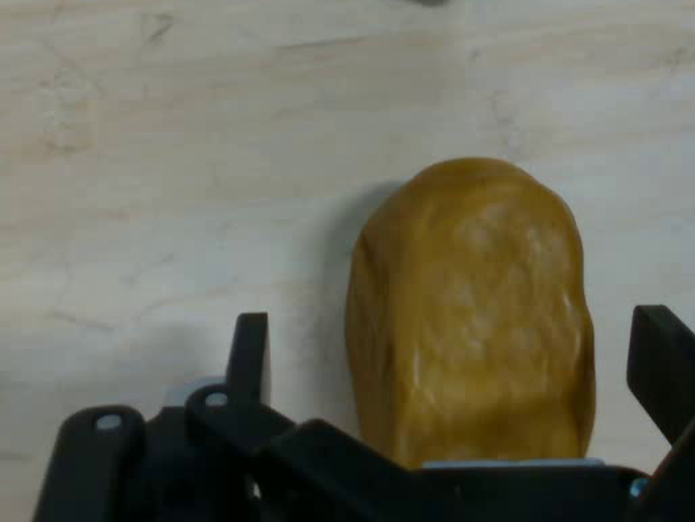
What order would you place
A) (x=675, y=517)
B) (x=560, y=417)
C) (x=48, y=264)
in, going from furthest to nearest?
(x=48, y=264), (x=560, y=417), (x=675, y=517)

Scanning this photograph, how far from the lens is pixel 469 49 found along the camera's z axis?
247 mm

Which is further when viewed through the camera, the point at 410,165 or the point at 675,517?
the point at 410,165

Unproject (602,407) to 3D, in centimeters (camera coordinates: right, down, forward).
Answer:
(6.8, 3.9, 22.4)

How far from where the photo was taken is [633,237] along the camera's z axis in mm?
240

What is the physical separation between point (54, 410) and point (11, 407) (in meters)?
0.010

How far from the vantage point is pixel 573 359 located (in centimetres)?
18.7

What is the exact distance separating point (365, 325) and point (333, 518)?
9.4 centimetres

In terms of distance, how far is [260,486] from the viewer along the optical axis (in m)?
0.118

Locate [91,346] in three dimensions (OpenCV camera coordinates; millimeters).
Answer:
(-64, 22, 205)

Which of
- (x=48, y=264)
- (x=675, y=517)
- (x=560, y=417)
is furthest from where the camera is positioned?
(x=48, y=264)

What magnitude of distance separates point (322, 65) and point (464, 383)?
106 mm

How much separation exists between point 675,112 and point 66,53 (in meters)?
0.180

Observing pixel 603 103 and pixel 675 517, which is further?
pixel 603 103

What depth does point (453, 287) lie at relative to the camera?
0.185m

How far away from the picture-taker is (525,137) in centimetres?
24.2

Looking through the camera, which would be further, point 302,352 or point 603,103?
point 603,103

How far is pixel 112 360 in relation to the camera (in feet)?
0.672

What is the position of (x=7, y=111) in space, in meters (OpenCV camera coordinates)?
(-0.091, -0.040, 0.217)

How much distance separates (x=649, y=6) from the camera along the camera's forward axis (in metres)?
0.262

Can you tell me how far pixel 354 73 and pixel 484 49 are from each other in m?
0.041

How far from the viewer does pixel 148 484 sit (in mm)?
129
